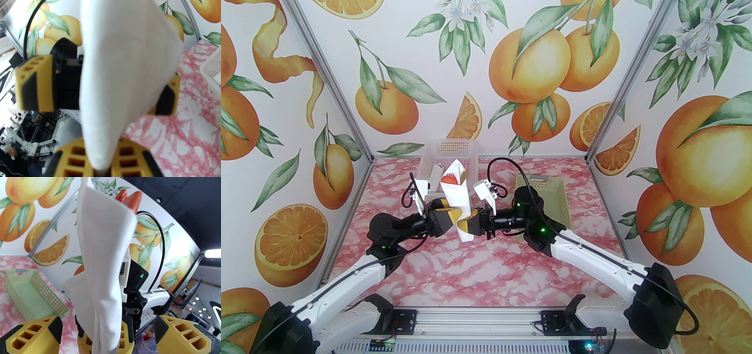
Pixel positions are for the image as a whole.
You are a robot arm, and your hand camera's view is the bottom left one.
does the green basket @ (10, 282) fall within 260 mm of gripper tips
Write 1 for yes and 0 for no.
0
